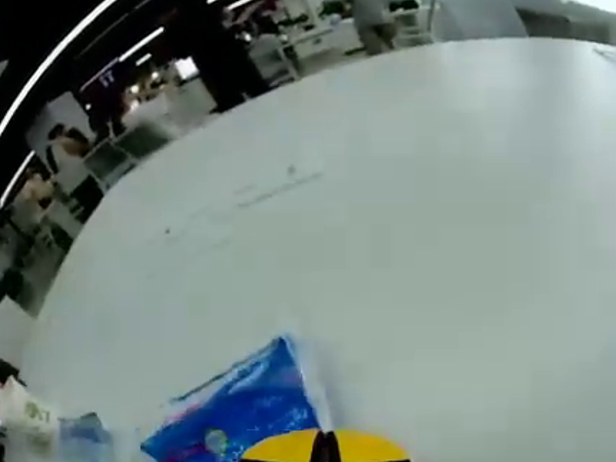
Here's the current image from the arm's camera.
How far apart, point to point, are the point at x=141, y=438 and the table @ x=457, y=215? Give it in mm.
Just about 334 mm.
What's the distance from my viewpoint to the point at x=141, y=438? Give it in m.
The depth is 0.185 m.
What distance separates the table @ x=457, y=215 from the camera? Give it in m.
That's 0.232 m.
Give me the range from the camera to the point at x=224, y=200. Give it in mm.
The camera is 413 mm from the point at x=224, y=200.
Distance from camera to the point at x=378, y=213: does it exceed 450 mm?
No.
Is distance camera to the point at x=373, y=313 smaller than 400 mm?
Yes.
